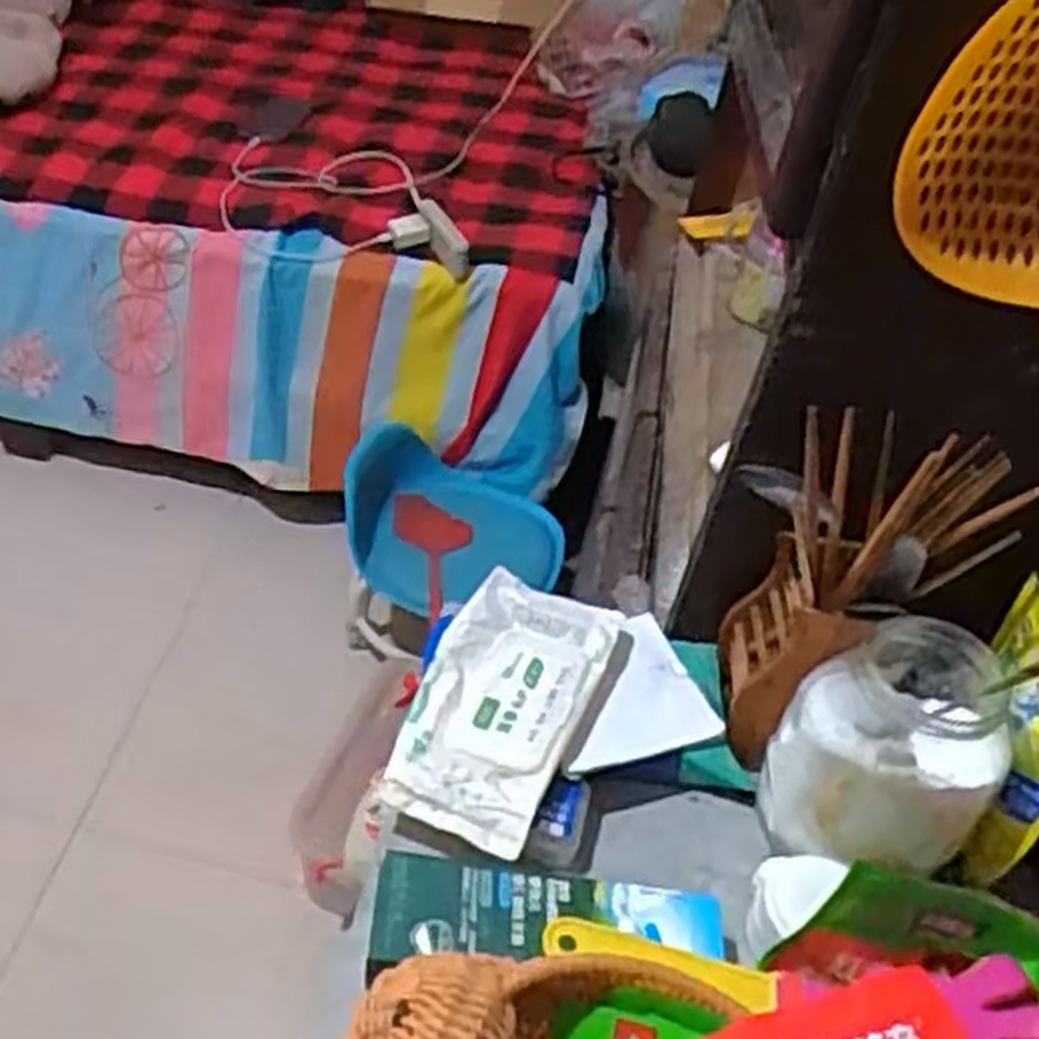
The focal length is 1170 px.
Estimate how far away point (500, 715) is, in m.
0.708
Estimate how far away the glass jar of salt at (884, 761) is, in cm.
65.4
